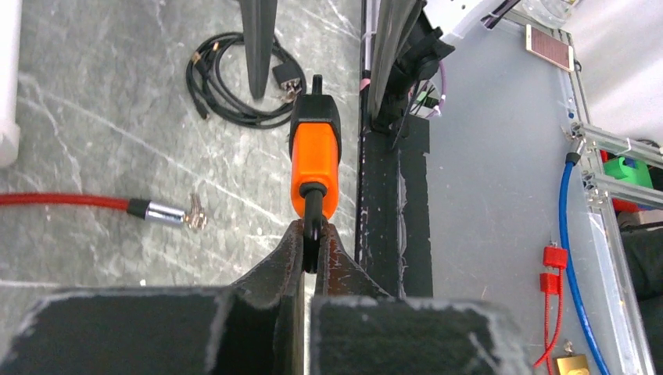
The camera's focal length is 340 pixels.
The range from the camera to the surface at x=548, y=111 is 73.2 centimetres.
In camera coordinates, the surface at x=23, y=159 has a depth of 37.1 centimetres.
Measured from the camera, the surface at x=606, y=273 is 63.8 centimetres away.
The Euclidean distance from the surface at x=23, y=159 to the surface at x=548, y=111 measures 90.4 centimetres.
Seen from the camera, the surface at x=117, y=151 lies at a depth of 40.7 centimetres.
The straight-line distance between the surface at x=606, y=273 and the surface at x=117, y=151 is 84.5 centimetres.
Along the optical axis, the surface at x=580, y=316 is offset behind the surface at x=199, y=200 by 15.1 centimetres.
